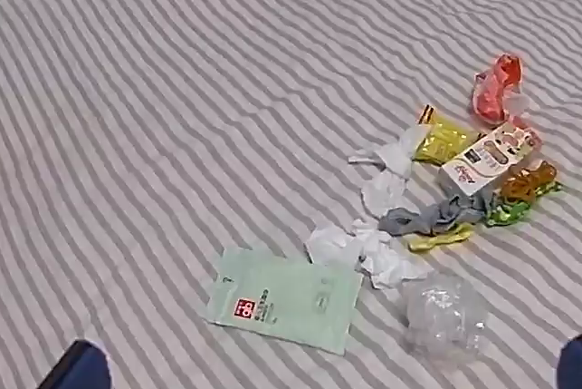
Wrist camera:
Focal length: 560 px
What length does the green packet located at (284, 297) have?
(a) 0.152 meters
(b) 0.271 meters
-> a
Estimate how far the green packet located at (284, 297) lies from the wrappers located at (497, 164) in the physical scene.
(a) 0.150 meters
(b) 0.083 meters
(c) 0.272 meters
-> c
